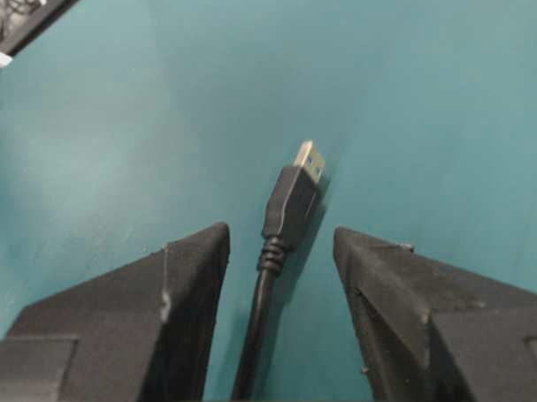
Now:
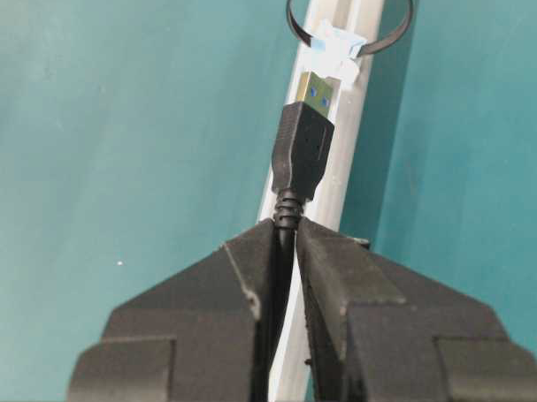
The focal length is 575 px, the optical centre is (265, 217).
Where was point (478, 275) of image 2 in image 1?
out of view
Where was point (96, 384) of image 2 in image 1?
on the gripper
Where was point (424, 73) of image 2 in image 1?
out of view
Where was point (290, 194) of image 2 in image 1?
moved
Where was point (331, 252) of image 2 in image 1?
on the gripper
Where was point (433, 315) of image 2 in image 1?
on the gripper
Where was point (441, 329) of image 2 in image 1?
on the gripper
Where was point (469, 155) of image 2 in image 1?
out of view
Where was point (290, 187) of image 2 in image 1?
moved
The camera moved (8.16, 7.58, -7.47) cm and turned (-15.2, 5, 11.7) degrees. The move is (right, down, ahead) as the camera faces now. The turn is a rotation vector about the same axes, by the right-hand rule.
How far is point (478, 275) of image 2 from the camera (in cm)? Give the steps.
Match in image 1: out of view, so can't triangulate
Depth by eye ≈ 24.2 cm
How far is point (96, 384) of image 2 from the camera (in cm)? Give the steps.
Match in image 1: it moves with the camera, so can't triangulate
Depth by eye ≈ 6.5 cm
